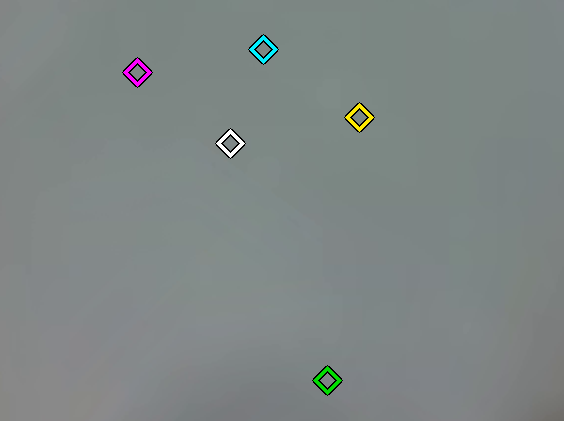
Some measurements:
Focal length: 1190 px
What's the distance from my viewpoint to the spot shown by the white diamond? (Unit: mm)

291 mm

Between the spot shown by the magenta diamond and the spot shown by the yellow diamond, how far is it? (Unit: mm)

65 mm

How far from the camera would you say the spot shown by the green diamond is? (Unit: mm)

263 mm

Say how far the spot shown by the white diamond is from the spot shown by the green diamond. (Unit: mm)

64 mm

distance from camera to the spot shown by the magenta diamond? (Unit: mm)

309 mm

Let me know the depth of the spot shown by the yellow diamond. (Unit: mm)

279 mm

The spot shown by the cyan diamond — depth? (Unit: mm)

296 mm

